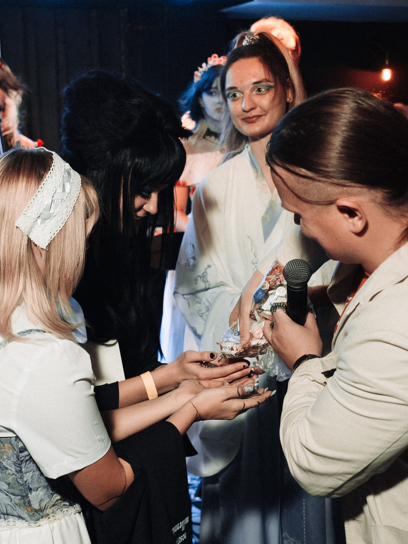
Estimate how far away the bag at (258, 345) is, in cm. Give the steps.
Edges: (276, 260), (277, 380)
True size ≈ 22.5 cm
Apparent size = sqrt((277 - 276)^2 + (380 - 260)^2) = 120 px
Focal length ≈ 840 px
Distance = focal length * true size / apparent size = 840 * 22.5 / 120 = 157.5 cm
